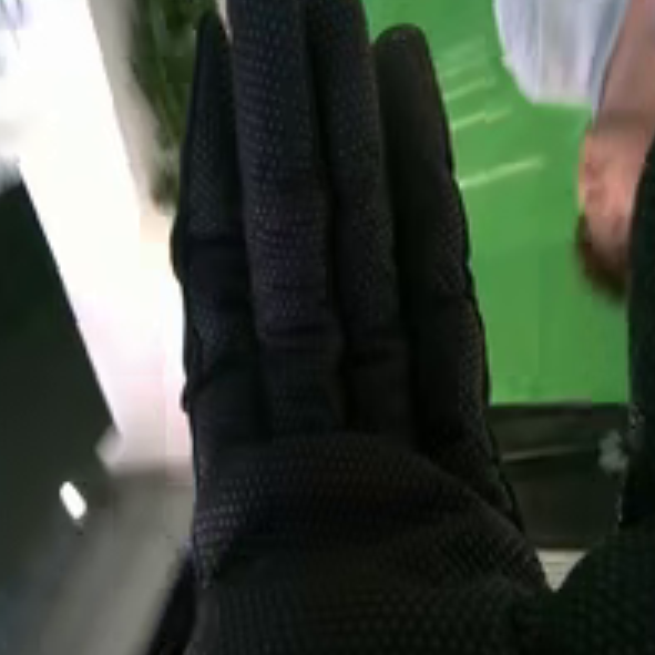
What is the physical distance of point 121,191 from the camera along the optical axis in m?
1.720

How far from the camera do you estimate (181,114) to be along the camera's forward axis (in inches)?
70.74

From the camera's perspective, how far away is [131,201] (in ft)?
5.663

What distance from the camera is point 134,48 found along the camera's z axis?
173.8 cm

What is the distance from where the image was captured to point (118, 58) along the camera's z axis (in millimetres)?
1668

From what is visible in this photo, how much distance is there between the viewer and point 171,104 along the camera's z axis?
1.788 m

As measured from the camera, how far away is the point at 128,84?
1716mm

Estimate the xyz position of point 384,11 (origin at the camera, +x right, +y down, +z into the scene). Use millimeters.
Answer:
(167, -527, 1102)

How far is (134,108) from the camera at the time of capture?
174.8cm

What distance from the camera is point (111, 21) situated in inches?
64.33
